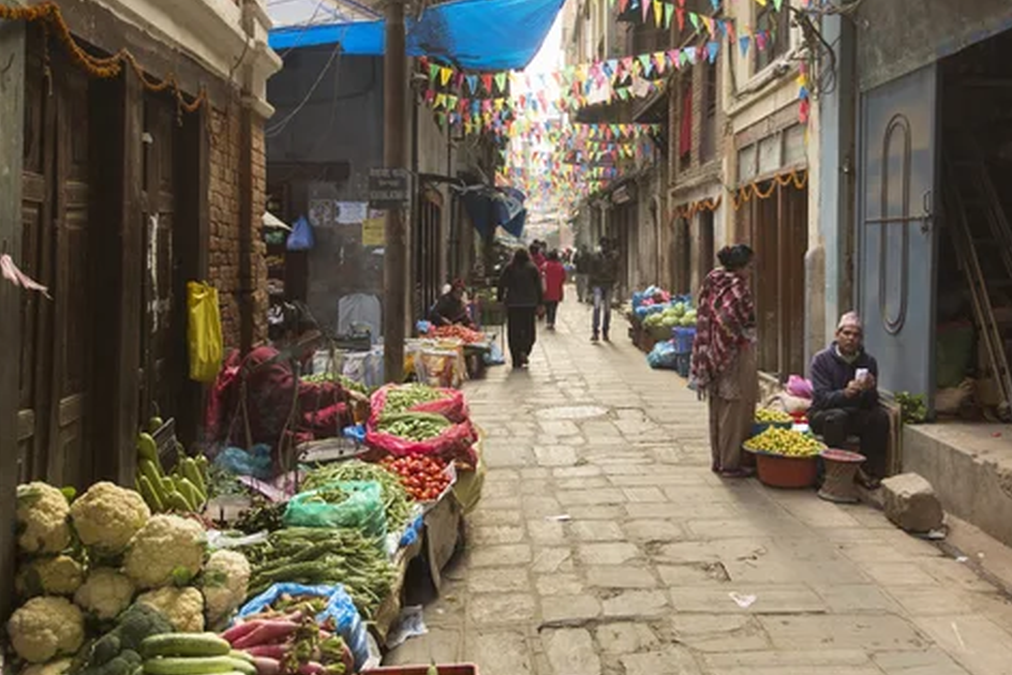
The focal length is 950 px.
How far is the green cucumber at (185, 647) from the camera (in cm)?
326.2
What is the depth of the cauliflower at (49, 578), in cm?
351.6
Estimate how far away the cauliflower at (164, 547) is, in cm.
355.3
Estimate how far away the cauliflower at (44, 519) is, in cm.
361.3
